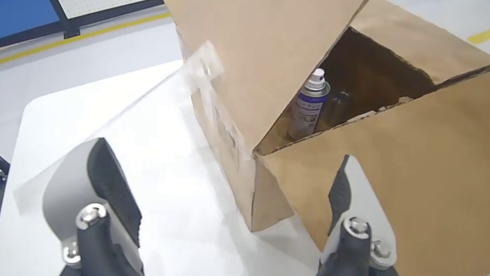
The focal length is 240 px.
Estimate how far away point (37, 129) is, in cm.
43.0
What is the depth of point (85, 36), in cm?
202.2
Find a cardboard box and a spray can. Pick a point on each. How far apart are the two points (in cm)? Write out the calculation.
Cardboard box: at (442, 136), depth ~ 16.5 cm
Spray can: at (308, 103), depth ~ 30.7 cm
Difference across the image ~ 7.0 cm
Depth difference = 30.7 - 16.5 = 14.2 cm
Straight-line distance = sqrt(difference across the image**2 + depth difference**2) = sqrt(7.0**2 + 14.2**2) = 15.8 cm
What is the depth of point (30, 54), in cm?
190.6
